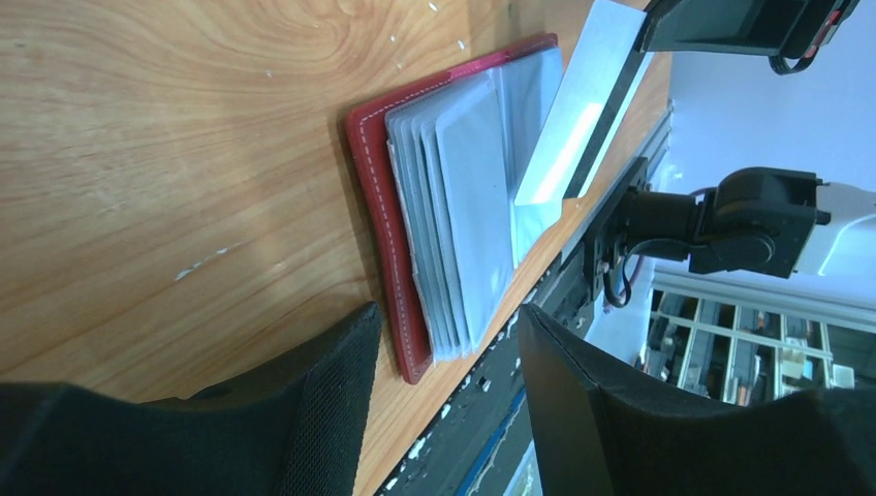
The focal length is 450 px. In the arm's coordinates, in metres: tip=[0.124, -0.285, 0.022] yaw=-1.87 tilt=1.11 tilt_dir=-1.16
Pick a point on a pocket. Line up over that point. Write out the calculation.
Pocket: pixel (470, 228)
Spot straight below the gripper: (410, 299)
Gap right in the image ≈ 0.018 m
Gap up in the image ≈ 0.024 m
Image right, in the arm's axes = (cos(yaw), sin(yaw)) = (cos(-1.87), sin(-1.87)) = (-0.295, -0.956)
Image up, in the arm's axes = (-sin(yaw), cos(yaw)) = (0.956, -0.295)
Move = gap right * image right + gap up * image up = 0.018 * (-0.295, -0.956) + 0.024 * (0.956, -0.295) = (0.018, -0.024) m
Goal = tip + move = (0.124, -0.285) + (0.018, -0.024) = (0.142, -0.309) m
Length of the move = sqrt(0.018^2 + (-0.024)^2) = 0.030 m
Lined up before the move (within 0.02 m)? 0.030 >= 0.02, so no
